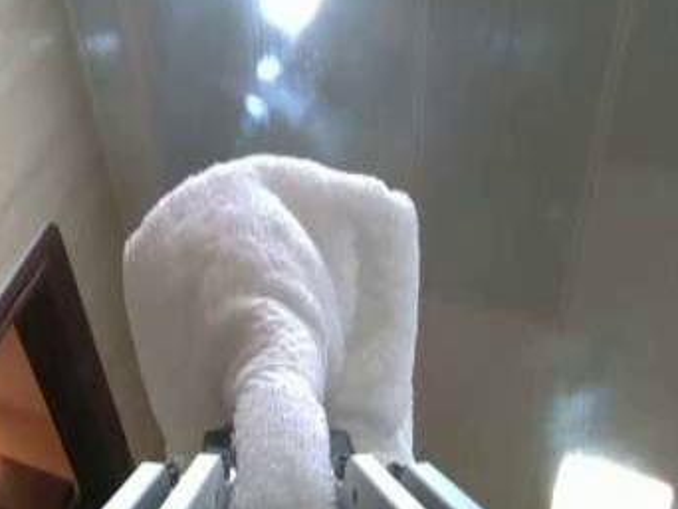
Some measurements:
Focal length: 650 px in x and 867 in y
Comparing the point at column 581, row 383 with the point at column 530, row 177, the nearer to the camera is the point at column 530, row 177.
Measured from the camera, the point at column 558, row 113 is 1.109 m away.
Measured from the camera, the closer of the point at column 415, row 161 and the point at column 115, row 323 is the point at column 415, row 161.
